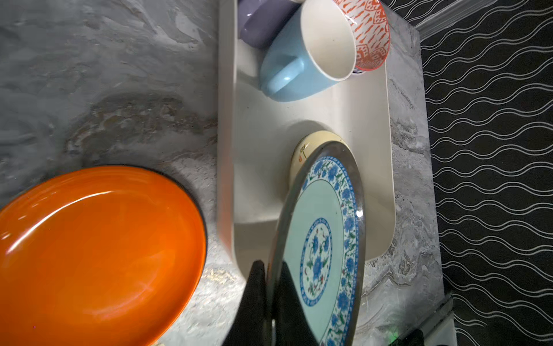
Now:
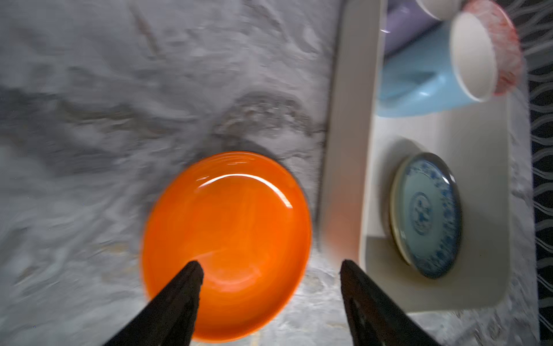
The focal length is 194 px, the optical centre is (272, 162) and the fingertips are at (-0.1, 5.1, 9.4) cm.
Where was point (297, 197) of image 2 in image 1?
[184, 202]
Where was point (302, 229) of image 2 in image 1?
[193, 234]
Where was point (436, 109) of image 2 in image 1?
[315, 92]
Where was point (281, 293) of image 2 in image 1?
[176, 302]
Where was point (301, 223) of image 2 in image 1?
[191, 228]
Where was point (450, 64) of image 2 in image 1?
[305, 48]
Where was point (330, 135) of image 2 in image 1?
[218, 130]
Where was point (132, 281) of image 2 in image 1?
out of view
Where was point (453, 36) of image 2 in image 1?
[303, 18]
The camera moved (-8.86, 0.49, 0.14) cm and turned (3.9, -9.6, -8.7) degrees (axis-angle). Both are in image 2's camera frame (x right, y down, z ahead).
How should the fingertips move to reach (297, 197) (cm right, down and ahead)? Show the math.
Match in image 1: (184, 202)
Lens distortion: small
Corrected for the turn = (184, 202) rotated by (-3.9, 9.6, 8.7) degrees = (214, 202)
Disparity in x = 214 - 297 = -83 px
Pixels from centre = 214 - 272 = -58 px
Depth = (focal length · move right - pixels from centre · move ahead) / disparity = (194 · (-8.86) - (-58) · 0.14) / (-83) = (-1718.84 - (-8.12)) / (-83) = -1710.72 / (-83) = 20.6 cm
Right of the camera ≈ 2.7 cm
Down from the camera ≈ 3.5 cm
From the fingertips = (right, down, depth) - fingertips = (2.7, 3.5, 20.6) - (-0.1, 5.1, 9.4) = (2.8, -1.6, 11.2) cm
Would the fingertips close on that exact spot? no
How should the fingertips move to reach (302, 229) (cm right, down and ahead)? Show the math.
Match in image 1: (193, 234)
Lens distortion: small
Corrected for the turn = (193, 234) rotated by (-3.9, 9.6, 8.7) degrees = (217, 235)
Disparity in x = 217 - 302 = -85 px
Pixels from centre = 217 - 272 = -55 px
Depth = (focal length · move right - pixels from centre · move ahead) / disparity = (194 · (-8.86) - (-55) · 0.14) / (-85) = (-1718.84 - (-7.7)) / (-85) = -1711.14 / (-85) = 20.1 cm
Right of the camera ≈ 3.1 cm
Down from the camera ≈ 6.5 cm
From the fingertips = (right, down, depth) - fingertips = (3.1, 6.5, 20.1) - (-0.1, 5.1, 9.4) = (3.2, 1.4, 10.7) cm
Would the fingertips close on that exact spot? no
